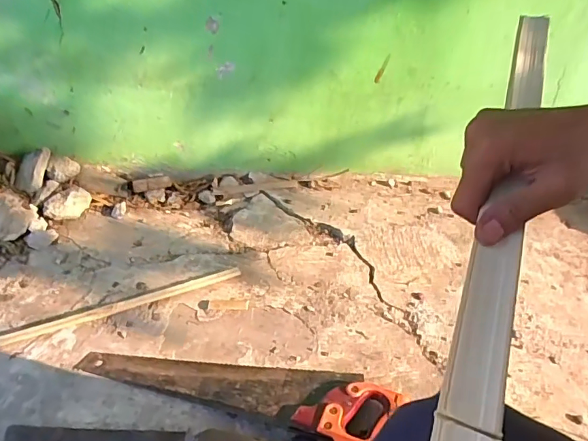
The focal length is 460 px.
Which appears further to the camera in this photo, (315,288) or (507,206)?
(315,288)

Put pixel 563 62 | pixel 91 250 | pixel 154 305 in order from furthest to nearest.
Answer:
1. pixel 563 62
2. pixel 91 250
3. pixel 154 305

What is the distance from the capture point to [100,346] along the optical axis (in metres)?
0.779

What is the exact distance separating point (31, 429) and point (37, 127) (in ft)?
2.499

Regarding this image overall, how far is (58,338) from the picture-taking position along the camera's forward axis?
0.790 m

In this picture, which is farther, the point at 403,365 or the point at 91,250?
the point at 91,250

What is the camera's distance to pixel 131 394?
2.325 ft

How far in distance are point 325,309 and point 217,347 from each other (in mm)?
219

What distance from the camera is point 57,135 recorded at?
3.760 feet

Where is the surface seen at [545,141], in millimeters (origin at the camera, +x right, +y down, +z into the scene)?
(168, -52, 313)

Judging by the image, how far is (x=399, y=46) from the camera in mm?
1073

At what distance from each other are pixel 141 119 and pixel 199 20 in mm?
280

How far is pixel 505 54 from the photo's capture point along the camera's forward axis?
1.110 meters

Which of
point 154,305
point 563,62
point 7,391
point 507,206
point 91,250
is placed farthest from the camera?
point 563,62

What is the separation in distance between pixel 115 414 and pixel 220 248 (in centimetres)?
41.9

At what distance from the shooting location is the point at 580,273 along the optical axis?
41.10 inches

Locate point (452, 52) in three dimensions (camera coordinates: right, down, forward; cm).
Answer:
(37.1, -39.3, 109.4)

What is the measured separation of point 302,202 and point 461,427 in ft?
3.027

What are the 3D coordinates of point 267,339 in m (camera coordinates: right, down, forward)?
(-0.048, 0.213, 0.812)

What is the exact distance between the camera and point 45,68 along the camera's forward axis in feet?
3.376

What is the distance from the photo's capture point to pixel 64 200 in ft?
3.385

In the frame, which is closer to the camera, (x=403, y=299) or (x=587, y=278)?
(x=403, y=299)

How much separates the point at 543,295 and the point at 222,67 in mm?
863
